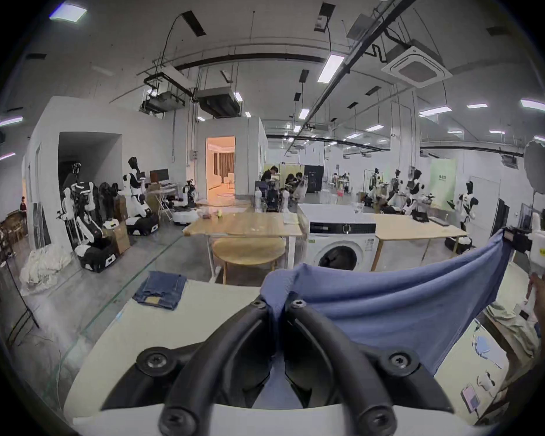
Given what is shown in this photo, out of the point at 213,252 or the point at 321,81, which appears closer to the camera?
the point at 213,252

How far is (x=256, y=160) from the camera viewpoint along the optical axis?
19.034 feet

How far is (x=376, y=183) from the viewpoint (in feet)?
18.481

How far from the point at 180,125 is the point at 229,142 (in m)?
1.993

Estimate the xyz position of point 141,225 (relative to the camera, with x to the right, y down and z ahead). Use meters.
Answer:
(-2.541, 0.130, 2.581)

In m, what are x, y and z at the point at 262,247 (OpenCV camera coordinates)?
(-0.104, 0.300, 1.662)

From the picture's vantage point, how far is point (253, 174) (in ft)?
19.464

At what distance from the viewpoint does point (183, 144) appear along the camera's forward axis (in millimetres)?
4834

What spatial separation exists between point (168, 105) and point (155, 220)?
3.860 meters

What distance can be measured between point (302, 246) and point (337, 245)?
0.288 meters

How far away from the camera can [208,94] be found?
3667 millimetres

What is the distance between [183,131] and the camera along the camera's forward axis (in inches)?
185.08

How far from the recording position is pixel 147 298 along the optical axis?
2.090ft

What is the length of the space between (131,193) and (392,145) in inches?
327.34

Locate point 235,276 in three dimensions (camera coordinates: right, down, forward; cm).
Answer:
(-41.7, 65.4, 177.8)

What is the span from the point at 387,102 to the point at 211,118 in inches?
280.40

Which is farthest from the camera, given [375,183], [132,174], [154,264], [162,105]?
[375,183]

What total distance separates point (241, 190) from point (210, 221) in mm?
4689

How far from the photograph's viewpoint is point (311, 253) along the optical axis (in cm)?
124.9

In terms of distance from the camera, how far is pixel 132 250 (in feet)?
6.986

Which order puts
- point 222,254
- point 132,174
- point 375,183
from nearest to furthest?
point 222,254, point 132,174, point 375,183

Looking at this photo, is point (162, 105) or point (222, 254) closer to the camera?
point (222, 254)

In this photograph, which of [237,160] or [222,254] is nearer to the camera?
[222,254]
